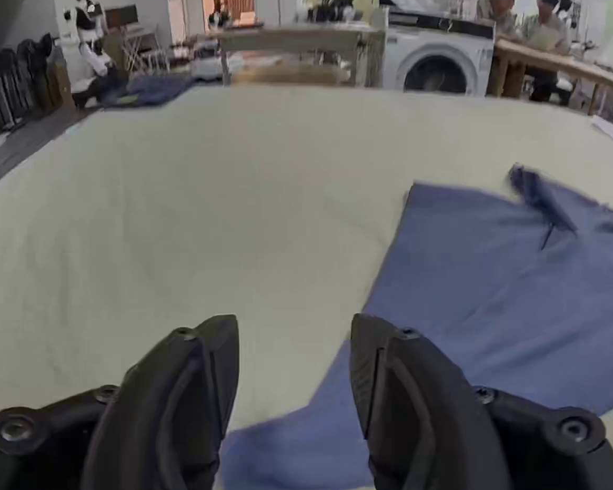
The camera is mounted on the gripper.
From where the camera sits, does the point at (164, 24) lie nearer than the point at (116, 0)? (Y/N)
N

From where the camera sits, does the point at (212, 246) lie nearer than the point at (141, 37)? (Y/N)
Y

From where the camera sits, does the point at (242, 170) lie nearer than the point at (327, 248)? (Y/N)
N

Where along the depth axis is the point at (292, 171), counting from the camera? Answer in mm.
about 468 millimetres

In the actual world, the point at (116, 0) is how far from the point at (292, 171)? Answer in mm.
about 5737 millimetres

